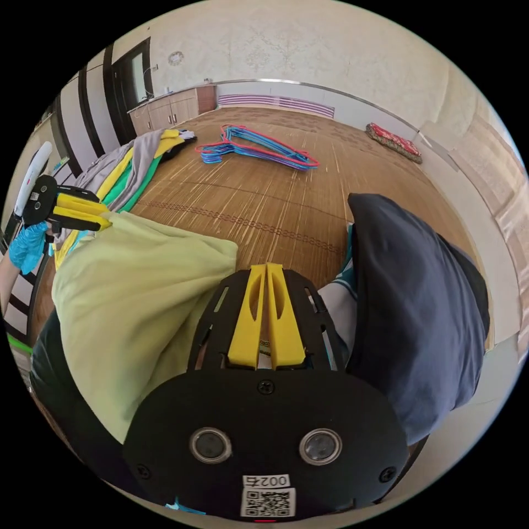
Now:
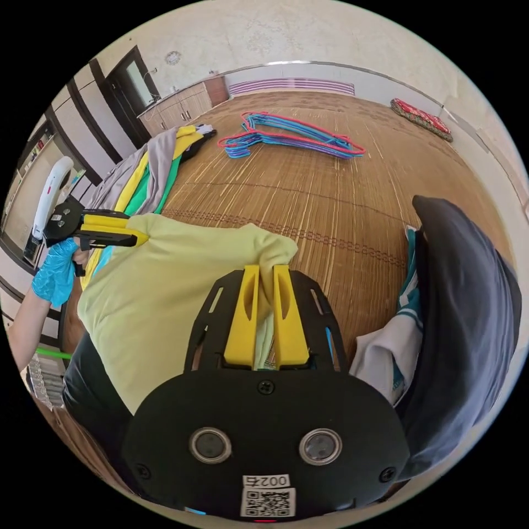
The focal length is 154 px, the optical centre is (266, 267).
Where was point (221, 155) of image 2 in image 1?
[196, 159]
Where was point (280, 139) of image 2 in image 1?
[250, 151]
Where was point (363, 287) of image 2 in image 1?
[302, 267]
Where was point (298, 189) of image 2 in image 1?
[256, 191]
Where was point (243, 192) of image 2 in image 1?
[210, 190]
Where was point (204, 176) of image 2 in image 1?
[179, 175]
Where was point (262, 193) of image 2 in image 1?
[224, 192]
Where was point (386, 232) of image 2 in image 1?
[328, 227]
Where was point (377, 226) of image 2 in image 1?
[320, 222]
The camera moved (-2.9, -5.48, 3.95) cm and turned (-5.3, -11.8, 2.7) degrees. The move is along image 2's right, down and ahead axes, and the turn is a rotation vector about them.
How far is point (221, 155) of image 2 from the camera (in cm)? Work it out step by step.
Match in image 1: (196, 159)
Lens distortion: too large to triangulate
Depth ≈ 38.5 cm
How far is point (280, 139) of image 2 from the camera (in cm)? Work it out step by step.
Match in image 1: (250, 151)
Lens distortion: too large to triangulate
Depth ≈ 33.0 cm
